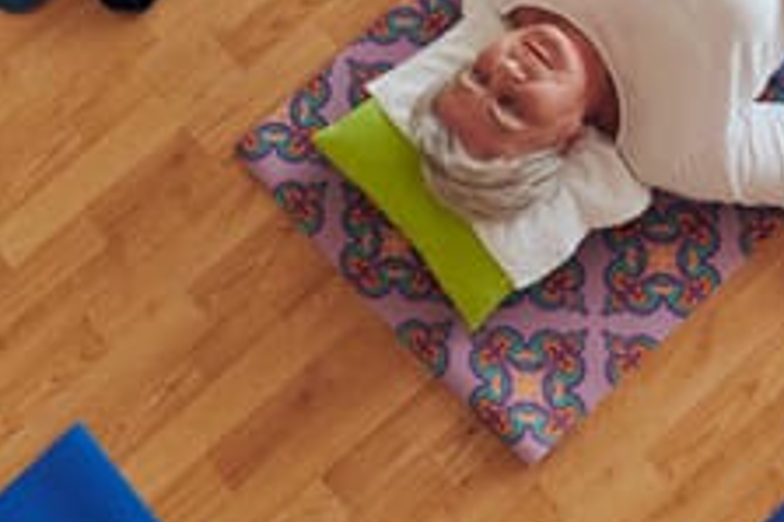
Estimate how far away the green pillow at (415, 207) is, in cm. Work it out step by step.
Edges: (340, 118), (500, 305)
Real span ≈ 30.9 cm
Span in pixels = √((500 − 340)² + (305 − 118)²) = 246 px
Focal length ≈ 1360 px
Depth = focal length × real span / span in pixels = 1360 × 30.9 / 246 = 170.8 cm
